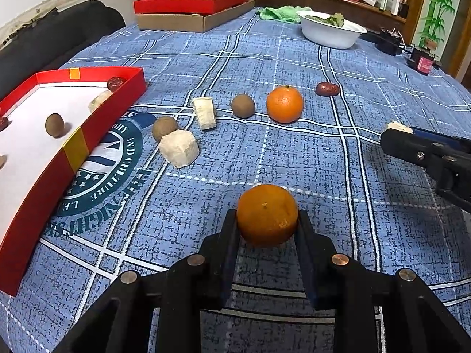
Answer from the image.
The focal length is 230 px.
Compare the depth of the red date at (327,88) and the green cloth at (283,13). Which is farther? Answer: The green cloth, it's more distant.
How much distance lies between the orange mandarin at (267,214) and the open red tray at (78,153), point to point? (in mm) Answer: The distance is about 162 mm.
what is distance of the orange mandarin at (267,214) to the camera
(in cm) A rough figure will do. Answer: Somewhere near 10 cm.
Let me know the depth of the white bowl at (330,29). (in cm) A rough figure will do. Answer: It's 35 cm away.
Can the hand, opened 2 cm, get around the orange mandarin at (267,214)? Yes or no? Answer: No.
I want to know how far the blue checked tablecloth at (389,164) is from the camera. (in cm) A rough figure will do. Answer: It's roughly 18 cm from the lens.
